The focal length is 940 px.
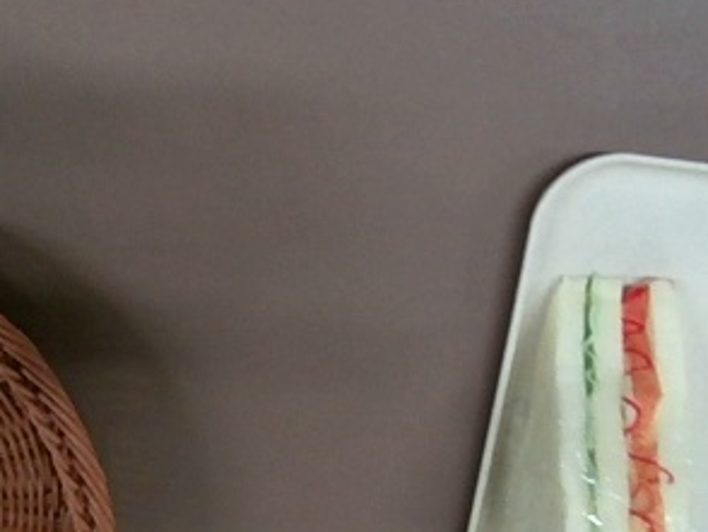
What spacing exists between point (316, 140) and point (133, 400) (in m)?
0.15

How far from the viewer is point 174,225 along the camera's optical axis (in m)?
0.40

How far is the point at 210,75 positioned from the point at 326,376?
14.1cm

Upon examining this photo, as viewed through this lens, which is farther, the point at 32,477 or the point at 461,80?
the point at 32,477

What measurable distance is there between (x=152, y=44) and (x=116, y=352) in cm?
13.8

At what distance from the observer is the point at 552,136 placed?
38.9cm

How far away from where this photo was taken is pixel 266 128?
0.39m

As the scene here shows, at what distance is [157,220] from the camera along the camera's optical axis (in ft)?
1.32

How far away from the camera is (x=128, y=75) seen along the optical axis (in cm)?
38.5

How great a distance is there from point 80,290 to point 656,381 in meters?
0.25

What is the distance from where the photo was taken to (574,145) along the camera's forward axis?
39.0 cm

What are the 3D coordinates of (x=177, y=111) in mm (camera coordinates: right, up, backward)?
(-74, 64, -389)

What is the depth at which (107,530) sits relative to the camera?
14.92 inches

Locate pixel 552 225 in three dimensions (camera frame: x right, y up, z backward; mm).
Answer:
(81, 16, -395)

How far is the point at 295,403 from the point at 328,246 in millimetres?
76

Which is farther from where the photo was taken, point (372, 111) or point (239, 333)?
point (239, 333)

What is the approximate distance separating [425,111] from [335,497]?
7.21 inches

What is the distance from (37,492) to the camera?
0.42 meters

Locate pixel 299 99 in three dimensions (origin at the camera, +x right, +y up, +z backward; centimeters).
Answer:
(-2.3, 6.8, -38.7)

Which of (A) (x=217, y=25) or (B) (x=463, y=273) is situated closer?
(A) (x=217, y=25)

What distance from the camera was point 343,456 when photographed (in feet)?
1.42
